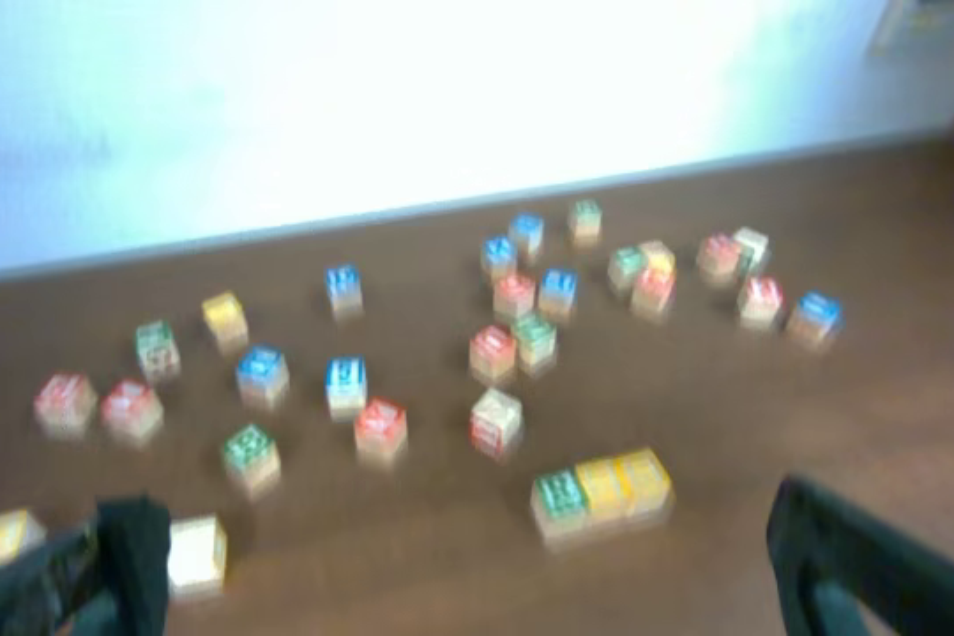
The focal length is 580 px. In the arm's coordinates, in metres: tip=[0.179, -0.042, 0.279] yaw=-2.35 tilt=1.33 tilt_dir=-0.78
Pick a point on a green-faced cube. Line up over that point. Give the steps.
Green-faced cube: pixel (251, 461)
Going straight down, the gripper lands: below the image
Error right in the image ≈ -0.145 m
Error up in the image ≈ 0.200 m
Image right, in the arm's axes = (cos(yaw), sin(yaw)) = (cos(-2.35), sin(-2.35)) = (-0.703, -0.711)
Image up, in the arm's axes = (-sin(yaw), cos(yaw)) = (0.711, -0.703)
Move = error right × image right + error up × image up = -0.145 × (-0.703, -0.711) + 0.200 × (0.711, -0.703) = (0.244, -0.038) m
Target = tip + move = (0.179, -0.042) + (0.244, -0.038) = (0.423, -0.080) m
Distance to move = √(0.244² + (-0.038)²) = 0.247 m
Lined up already (within 0.02 m)? 0.247 ≥ 0.02, so no
